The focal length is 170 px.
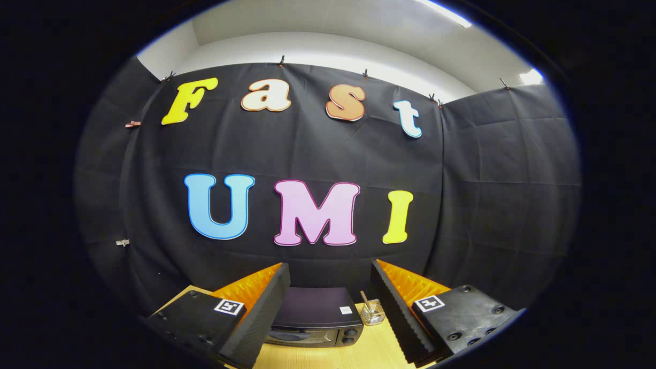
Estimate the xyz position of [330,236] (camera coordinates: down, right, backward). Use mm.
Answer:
(259, 11, -716)

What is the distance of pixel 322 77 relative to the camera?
725 mm

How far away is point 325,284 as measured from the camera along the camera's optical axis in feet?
2.29

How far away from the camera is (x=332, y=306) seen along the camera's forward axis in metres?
0.43

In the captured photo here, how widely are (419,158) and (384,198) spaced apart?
1.114ft

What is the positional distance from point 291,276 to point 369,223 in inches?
18.30

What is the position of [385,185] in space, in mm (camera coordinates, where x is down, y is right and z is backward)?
(4, 271, -781)

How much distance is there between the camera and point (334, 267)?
2.338 feet

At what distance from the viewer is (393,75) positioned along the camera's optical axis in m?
0.85

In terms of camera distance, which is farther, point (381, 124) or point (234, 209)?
point (381, 124)

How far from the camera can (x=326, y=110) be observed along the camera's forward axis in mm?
733

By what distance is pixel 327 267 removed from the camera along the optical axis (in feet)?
2.32

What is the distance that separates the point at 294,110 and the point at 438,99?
103.9 centimetres

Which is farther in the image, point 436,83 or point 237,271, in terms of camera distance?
point 436,83

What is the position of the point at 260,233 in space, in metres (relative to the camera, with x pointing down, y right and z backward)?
(0.236, -0.283, -0.655)

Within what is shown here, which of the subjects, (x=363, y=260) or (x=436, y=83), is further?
(x=436, y=83)

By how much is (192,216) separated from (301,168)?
0.57 meters

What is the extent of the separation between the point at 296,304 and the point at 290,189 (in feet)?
1.67

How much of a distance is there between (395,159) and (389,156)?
0.04 metres

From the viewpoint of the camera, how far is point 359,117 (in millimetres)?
764

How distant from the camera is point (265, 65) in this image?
26.29 inches
